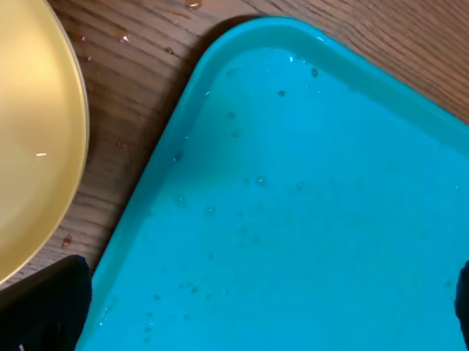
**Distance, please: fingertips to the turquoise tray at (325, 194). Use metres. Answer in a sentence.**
The turquoise tray at (325, 194) is located 0.153 m from the end effector's fingertips.

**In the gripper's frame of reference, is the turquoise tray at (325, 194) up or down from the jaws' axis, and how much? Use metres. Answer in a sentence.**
The gripper's vertical error to the turquoise tray at (325, 194), expressed in its own frame, is 0.065 m down.

